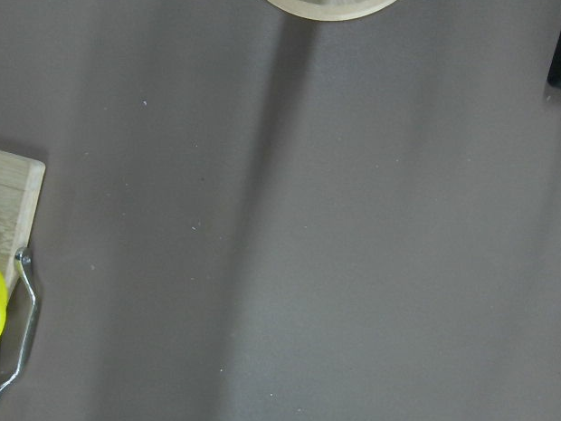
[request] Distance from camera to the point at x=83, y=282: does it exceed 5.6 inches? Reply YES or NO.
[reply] YES.
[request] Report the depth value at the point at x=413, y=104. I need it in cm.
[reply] I'd say 28.6 centimetres.
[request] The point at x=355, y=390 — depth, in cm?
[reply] It's roughly 29.5 centimetres from the lens.
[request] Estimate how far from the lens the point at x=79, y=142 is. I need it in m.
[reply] I'd estimate 0.289 metres.
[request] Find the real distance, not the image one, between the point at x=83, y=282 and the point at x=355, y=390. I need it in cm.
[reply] roughly 20.5 centimetres
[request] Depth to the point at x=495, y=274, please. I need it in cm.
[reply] 29.1 centimetres, roughly.
